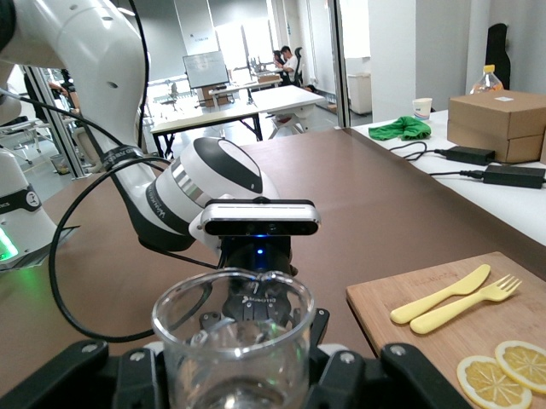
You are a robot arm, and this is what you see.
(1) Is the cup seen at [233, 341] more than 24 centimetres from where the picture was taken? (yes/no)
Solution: No.
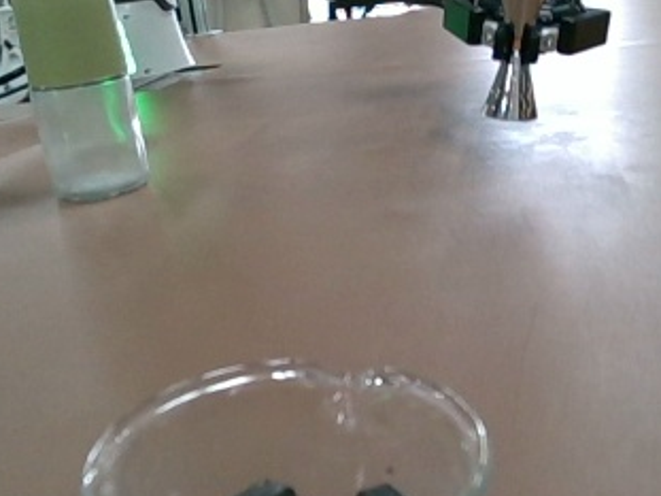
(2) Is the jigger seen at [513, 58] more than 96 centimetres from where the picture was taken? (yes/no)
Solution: No.
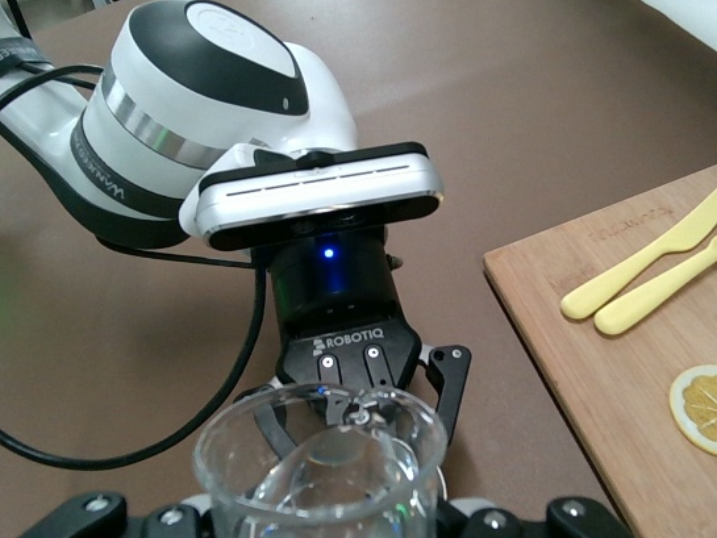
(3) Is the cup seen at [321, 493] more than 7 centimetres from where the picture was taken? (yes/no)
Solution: Yes.
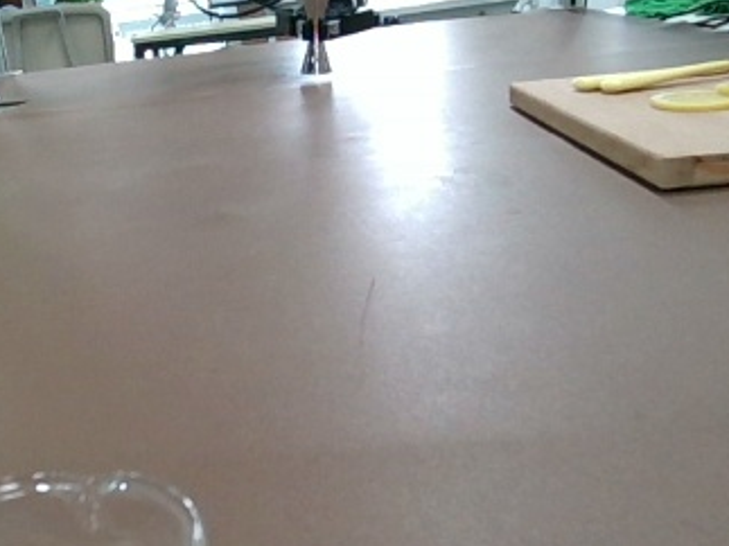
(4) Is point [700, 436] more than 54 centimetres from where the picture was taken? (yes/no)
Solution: No.
